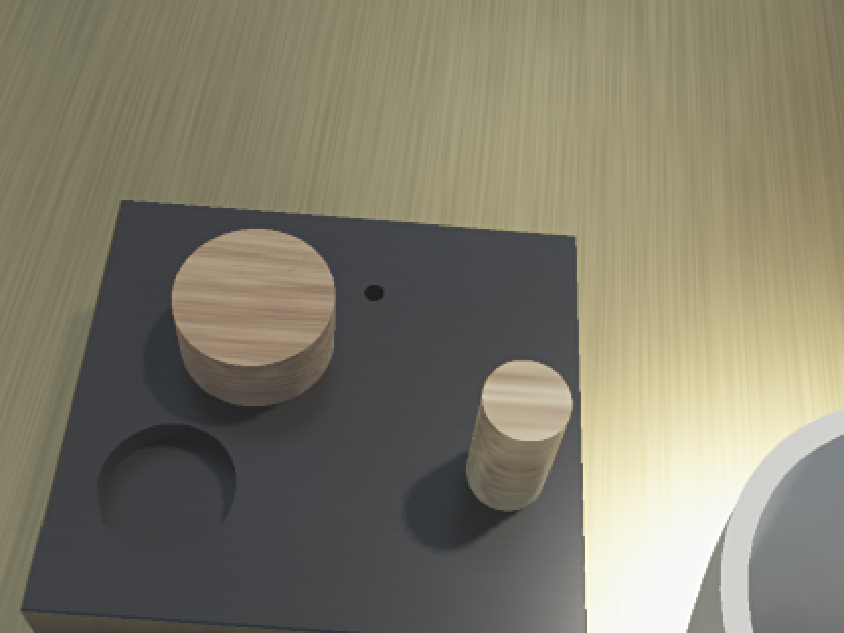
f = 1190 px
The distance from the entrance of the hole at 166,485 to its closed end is 8 mm.
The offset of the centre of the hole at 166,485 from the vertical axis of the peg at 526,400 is 76 mm.
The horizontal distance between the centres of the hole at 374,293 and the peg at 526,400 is 56 mm.
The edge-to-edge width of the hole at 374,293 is 5 mm.
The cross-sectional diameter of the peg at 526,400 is 18 mm.
